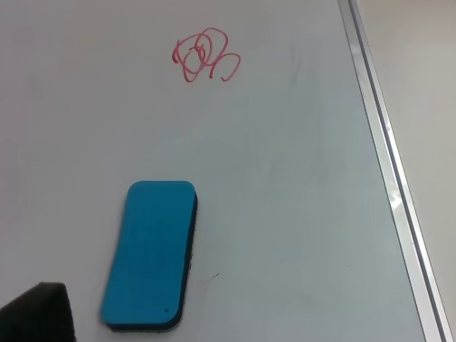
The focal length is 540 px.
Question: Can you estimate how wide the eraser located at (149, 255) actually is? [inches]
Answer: 2.3 inches

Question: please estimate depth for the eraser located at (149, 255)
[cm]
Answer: 40.6 centimetres

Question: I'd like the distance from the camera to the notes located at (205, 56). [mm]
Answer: 573 millimetres

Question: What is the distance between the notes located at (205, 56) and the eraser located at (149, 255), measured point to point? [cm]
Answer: 25.3 centimetres

